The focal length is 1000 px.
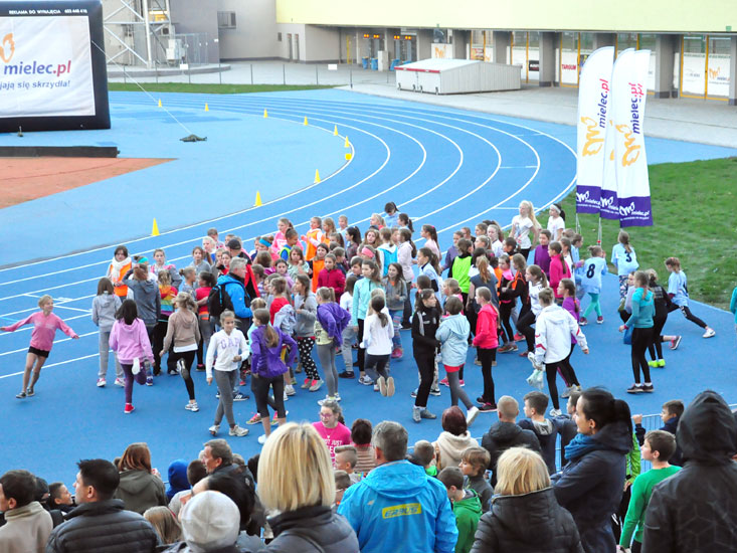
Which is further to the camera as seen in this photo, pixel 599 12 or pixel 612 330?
pixel 599 12

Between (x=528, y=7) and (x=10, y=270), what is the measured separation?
38763 millimetres

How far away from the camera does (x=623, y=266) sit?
658 inches

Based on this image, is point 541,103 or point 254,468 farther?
point 541,103

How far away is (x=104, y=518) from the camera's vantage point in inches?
216

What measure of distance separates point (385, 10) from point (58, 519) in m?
64.7

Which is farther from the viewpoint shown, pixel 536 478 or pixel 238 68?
pixel 238 68

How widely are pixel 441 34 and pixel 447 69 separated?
1431cm

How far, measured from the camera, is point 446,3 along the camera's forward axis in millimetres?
61849

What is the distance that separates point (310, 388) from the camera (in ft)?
48.4

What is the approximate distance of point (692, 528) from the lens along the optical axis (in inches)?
188

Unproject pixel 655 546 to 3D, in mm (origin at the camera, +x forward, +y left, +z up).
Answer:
(4856, -1395, -1314)

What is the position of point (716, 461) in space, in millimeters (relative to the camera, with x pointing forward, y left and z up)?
(4803, -1676, -889)

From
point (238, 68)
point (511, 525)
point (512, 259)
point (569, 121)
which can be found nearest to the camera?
point (511, 525)

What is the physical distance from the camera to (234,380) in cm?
1317

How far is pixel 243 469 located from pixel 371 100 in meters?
51.1

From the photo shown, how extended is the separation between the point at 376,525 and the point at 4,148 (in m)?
37.8

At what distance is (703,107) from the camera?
153 ft

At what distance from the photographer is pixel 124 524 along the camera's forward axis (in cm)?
552

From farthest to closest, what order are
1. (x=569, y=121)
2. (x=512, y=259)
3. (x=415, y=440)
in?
1. (x=569, y=121)
2. (x=512, y=259)
3. (x=415, y=440)

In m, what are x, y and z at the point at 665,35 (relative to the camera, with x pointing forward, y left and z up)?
(49.82, -14.82, 12.03)

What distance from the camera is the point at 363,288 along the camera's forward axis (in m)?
14.5

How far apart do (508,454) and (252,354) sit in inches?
297
